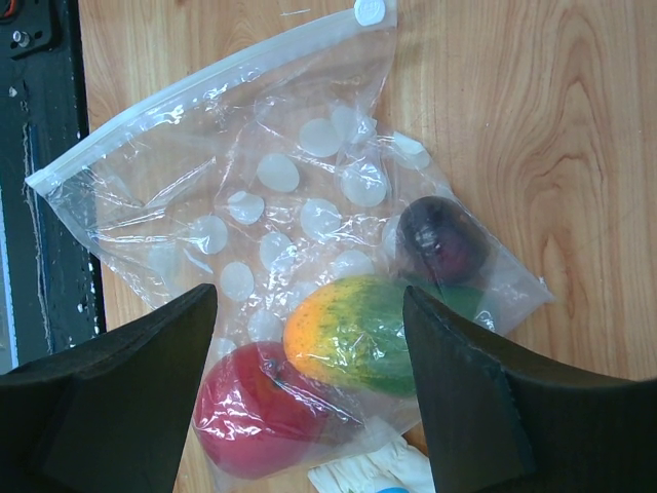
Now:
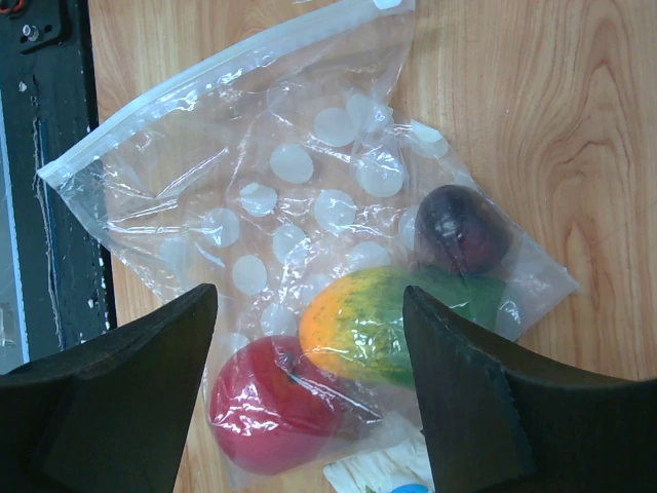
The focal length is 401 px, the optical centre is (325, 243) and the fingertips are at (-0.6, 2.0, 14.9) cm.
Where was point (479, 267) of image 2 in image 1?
[456, 277]
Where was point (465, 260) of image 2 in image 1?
[442, 270]
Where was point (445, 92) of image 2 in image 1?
[427, 105]
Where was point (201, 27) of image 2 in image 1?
[191, 36]
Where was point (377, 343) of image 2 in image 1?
[357, 350]
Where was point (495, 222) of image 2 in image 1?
[472, 233]
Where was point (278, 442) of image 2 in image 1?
[262, 446]
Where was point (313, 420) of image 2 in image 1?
[296, 425]
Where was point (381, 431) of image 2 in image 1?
[363, 436]
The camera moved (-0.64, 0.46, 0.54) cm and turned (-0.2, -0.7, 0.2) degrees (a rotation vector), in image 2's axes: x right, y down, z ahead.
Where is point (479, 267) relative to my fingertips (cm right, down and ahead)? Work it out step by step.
In image 1: (456, 277)
Lens distortion: small, but the parallax is too slight for a reliable depth
Depth ≈ 19.2 cm
Right of the camera = (x - centre x) · depth / focal length = (479 - 325) · 19.2 / 401 = 7.4 cm
Down from the camera = (y - centre y) · depth / focal length = (267 - 243) · 19.2 / 401 = 1.1 cm
From the fingertips = (right, down, depth) - fingertips = (7.4, 1.1, 19.2) - (-0.6, 2.0, 14.9) = (8.0, -0.9, 4.3) cm
Is that point where the fingertips would close? no
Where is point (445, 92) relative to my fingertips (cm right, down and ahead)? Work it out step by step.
In image 1: (427, 105)
Lens distortion: small
Without the rotation = (427, 105) rotated by (0.2, 0.7, -0.2) degrees = (432, 103)
Disparity in x = 432 - 445 = -13 px
Pixels from centre = 432 - 325 = 107 px
Depth = (focal length · move right - pixels from centre · move ahead) / disparity = (401 · (-0.64) - 107 · 0.54) / (-13) = (-256.64 - 57.78) / (-13) = -314.42 / (-13) = 24.2 cm
Right of the camera = (x - centre x) · depth / focal length = (445 - 325) · 24.2 / 401 = 7.2 cm
Down from the camera = (y - centre y) · depth / focal length = (92 - 243) · 24.2 / 401 = -9.1 cm
From the fingertips = (right, down, depth) - fingertips = (7.2, -9.1, 24.2) - (-0.6, 2.0, 14.9) = (7.8, -11.1, 9.3) cm
Is that point where the fingertips would close? no
